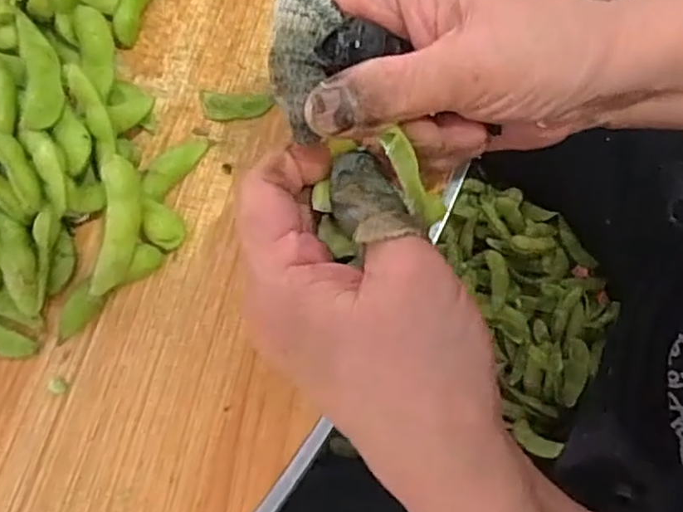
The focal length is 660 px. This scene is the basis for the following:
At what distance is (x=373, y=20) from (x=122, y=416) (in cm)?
18.2

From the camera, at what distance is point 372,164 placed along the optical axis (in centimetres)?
22.7

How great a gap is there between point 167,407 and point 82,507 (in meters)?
0.047

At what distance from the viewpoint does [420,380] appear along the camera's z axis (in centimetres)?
19.2

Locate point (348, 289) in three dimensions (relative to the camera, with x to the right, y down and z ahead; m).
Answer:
(0.003, 0.010, 0.208)

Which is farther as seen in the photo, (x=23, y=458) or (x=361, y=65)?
(x=23, y=458)

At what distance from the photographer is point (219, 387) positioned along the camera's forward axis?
10.84 inches

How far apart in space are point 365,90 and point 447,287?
6.8cm

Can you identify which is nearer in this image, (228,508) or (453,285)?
(453,285)

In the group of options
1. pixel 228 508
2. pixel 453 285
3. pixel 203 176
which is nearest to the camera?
pixel 453 285

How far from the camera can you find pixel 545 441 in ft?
1.491

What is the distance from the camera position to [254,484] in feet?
0.873

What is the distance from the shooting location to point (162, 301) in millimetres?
284

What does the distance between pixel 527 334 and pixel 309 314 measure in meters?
0.311

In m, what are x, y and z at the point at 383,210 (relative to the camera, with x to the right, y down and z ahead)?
(0.014, -0.015, 0.216)

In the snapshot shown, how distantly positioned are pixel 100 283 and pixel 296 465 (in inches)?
4.14

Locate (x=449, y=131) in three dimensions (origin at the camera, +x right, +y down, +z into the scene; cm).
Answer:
(3.8, -4.4, 22.7)

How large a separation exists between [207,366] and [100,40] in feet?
0.484

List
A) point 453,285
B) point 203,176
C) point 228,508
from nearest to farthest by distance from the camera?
point 453,285
point 228,508
point 203,176

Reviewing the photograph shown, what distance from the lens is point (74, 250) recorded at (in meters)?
0.288

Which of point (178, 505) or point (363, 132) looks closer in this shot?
point (363, 132)

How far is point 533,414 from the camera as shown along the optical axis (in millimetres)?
477

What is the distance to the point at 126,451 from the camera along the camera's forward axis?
0.275m
